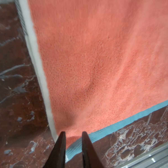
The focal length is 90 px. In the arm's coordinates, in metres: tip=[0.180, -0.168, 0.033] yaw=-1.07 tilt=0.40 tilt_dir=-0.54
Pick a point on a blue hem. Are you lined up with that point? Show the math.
Blue hem: at (129, 120)
Where the gripper would land: (67, 125)
Gap right in the image ≈ 0.103 m
Gap up in the image ≈ -0.020 m (as if seen from straight overhead; perspective puts the point's pixel above the landing spot)
Image right, in the arm's axes = (cos(yaw), sin(yaw)) = (cos(-1.07), sin(-1.07)) = (0.480, -0.877)
Image up, in the arm's axes = (-sin(yaw), cos(yaw)) = (0.877, 0.480)
Move = gap right × image right + gap up × image up = 0.103 × (0.480, -0.877) + (-0.020) × (0.877, 0.480) = (0.032, -0.100) m
Target = tip + move = (0.180, -0.168) + (0.032, -0.100) = (0.212, -0.268) m
Length of the move = √(0.032² + (-0.100)²) = 0.105 m
Lined up (within 0.02 m)? 0.105 ≥ 0.02, so no
